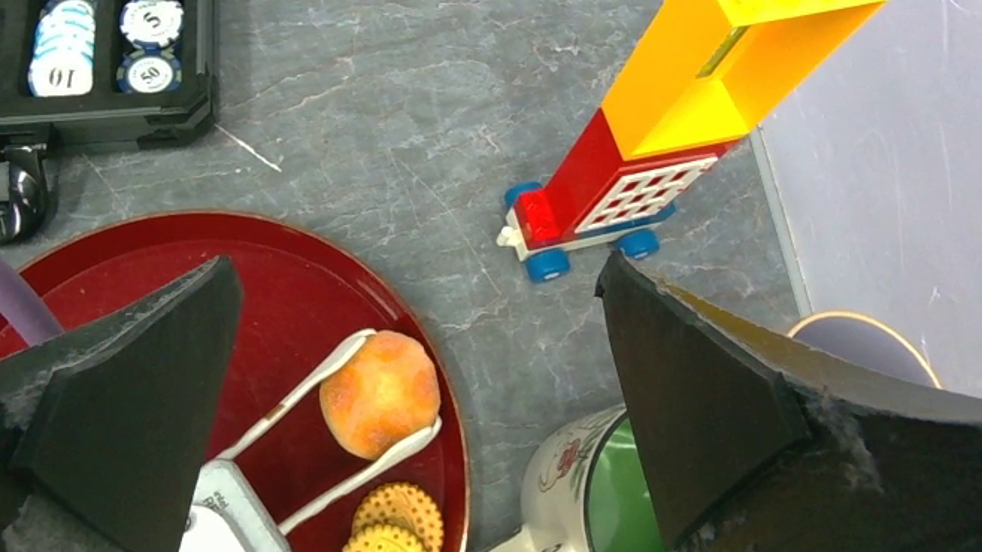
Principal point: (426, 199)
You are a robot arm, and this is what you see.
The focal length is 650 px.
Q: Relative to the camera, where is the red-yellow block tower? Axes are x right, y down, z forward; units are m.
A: (0.115, -0.066, 0.215)
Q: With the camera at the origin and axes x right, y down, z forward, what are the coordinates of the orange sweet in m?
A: (-0.024, 0.101, 0.332)
